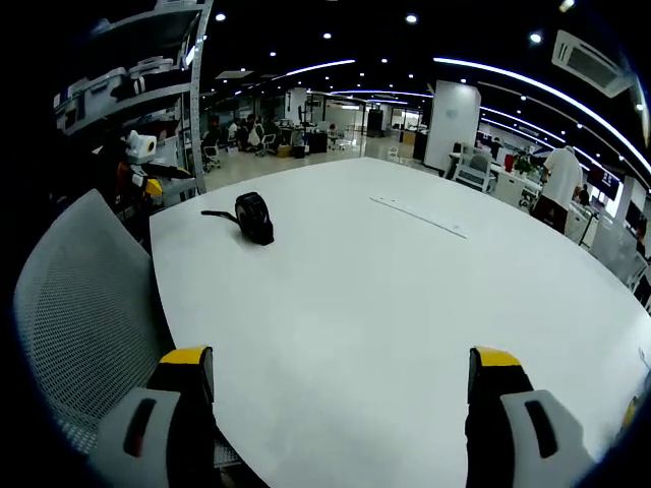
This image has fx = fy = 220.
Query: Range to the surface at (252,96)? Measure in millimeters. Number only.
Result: 5187
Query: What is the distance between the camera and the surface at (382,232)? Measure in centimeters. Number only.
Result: 47.3
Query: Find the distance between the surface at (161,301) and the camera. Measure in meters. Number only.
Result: 0.263
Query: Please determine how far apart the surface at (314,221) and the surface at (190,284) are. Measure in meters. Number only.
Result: 0.304
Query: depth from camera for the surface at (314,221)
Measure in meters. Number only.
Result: 0.499
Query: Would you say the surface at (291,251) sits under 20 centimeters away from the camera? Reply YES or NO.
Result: NO
